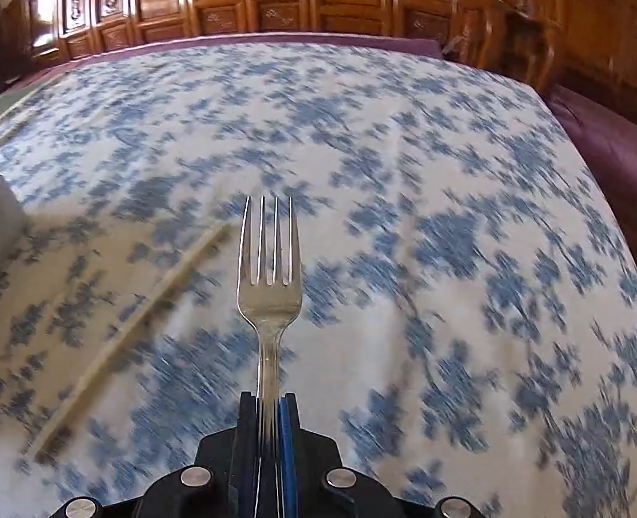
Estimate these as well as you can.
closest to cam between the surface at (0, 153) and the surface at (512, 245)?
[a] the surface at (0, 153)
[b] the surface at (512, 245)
b
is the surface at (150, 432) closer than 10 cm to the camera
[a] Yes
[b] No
b
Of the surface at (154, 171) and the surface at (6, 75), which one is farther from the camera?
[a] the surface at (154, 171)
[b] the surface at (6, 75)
b
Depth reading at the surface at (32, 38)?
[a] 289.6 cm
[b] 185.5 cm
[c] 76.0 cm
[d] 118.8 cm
d
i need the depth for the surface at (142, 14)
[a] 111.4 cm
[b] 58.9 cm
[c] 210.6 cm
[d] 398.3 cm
a
